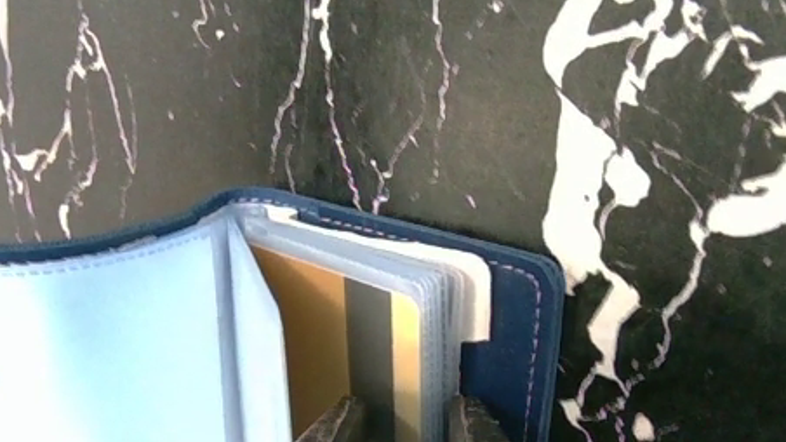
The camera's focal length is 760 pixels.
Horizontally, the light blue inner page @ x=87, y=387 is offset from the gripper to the left.
